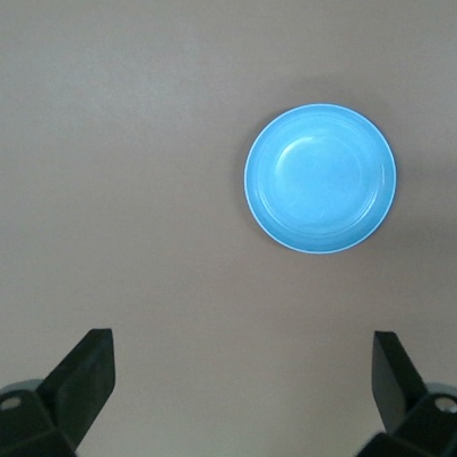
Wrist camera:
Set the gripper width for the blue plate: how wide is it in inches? 7.8 inches, roughly.
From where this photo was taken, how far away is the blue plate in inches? 23.4 inches, roughly.
